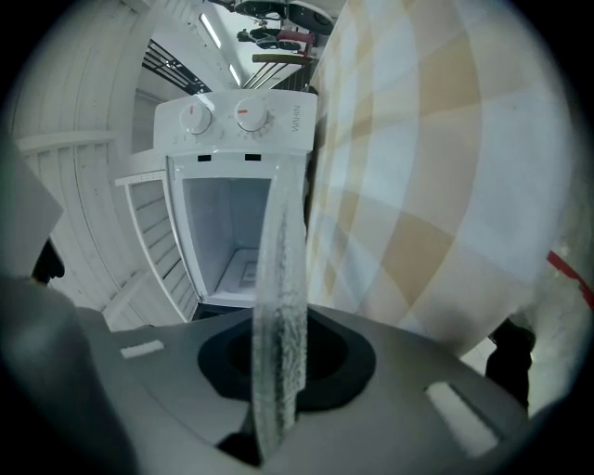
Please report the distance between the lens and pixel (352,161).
About 10 cm.

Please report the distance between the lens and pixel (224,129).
About 15 cm.

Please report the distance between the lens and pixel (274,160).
About 20 cm.

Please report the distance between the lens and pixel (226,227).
About 42 cm.

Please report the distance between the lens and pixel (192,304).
About 151 cm.

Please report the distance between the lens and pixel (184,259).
About 25 cm.

